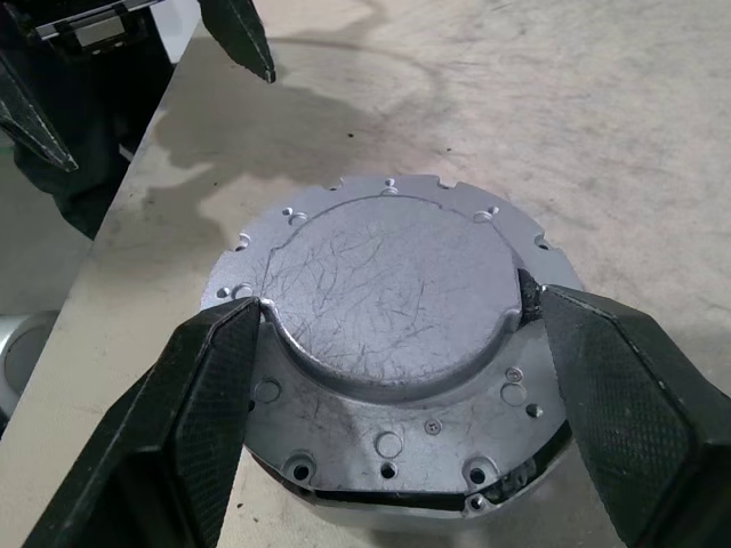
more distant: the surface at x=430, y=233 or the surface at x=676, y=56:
the surface at x=676, y=56
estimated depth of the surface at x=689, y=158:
0.177 meters
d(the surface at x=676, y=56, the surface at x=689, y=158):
0.075 meters
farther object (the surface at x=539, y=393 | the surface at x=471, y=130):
the surface at x=471, y=130
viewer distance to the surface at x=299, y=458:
0.084 meters
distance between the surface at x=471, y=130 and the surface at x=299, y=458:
0.164 meters
